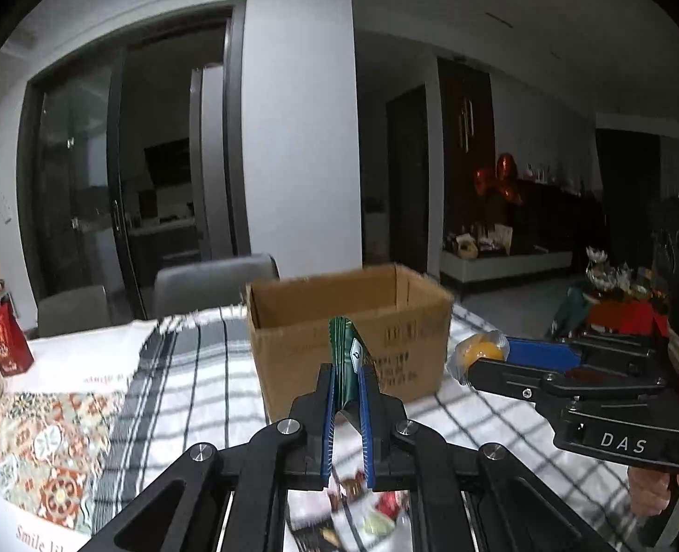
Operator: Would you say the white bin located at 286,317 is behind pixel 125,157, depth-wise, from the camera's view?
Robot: I'd need a view that shows the white bin, and this one doesn't.
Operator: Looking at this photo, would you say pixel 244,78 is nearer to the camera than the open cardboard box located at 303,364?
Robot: nope
